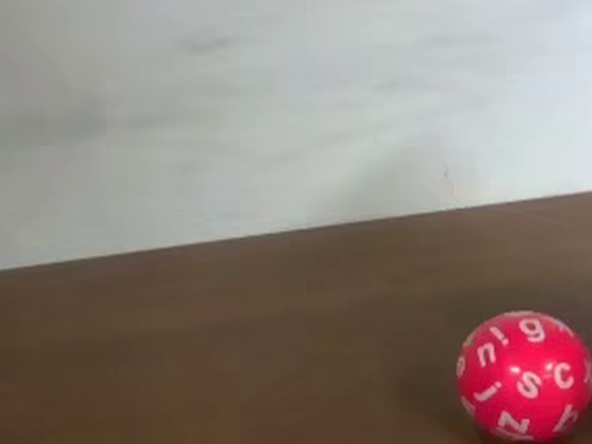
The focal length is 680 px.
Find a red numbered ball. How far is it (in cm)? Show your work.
Location: (524, 361)
Edges: (525, 311), (525, 440)
Span in pixels = 440 − 311 = 129 px
Physical span ≈ 6.3 cm
Depth = focal length × physical span / span in pixels = 680 × 6.3 / 129 = 33.2 cm
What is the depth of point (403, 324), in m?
0.46
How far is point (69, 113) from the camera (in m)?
0.58
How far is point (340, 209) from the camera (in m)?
0.62
